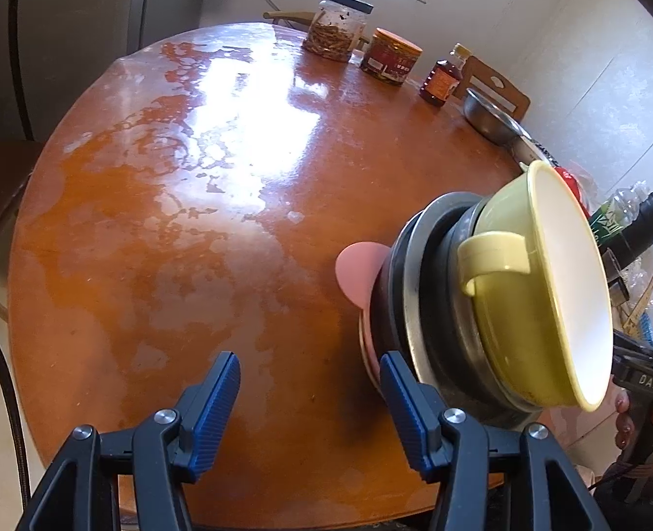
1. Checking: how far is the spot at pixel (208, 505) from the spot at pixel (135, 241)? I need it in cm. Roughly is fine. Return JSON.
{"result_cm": 15}
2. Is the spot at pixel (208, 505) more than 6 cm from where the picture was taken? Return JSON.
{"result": true}
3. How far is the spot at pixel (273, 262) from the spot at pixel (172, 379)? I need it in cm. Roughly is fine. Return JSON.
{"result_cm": 9}
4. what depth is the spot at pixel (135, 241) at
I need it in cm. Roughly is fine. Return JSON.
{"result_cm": 16}
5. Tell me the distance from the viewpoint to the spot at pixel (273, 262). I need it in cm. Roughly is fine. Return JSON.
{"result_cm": 19}
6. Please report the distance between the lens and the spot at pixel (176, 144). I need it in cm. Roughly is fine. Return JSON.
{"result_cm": 21}
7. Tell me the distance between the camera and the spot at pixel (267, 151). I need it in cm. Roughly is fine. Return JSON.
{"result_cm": 24}
